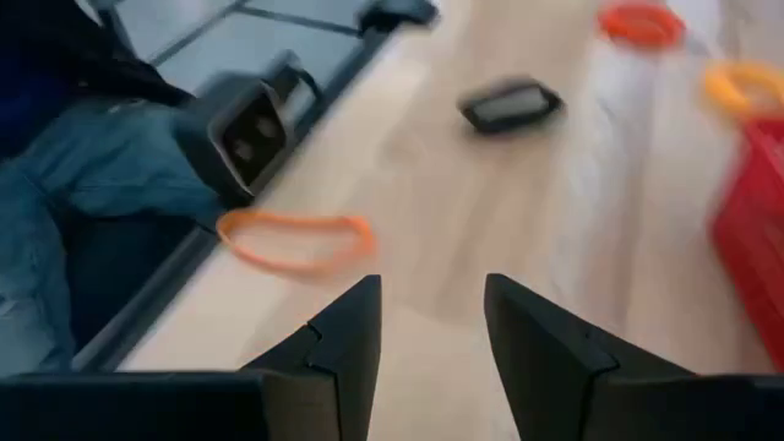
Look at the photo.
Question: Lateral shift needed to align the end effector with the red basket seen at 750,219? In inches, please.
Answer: Right: 4.8 in.

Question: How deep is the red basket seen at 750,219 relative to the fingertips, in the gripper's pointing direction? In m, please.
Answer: Approximately 0.043 m.

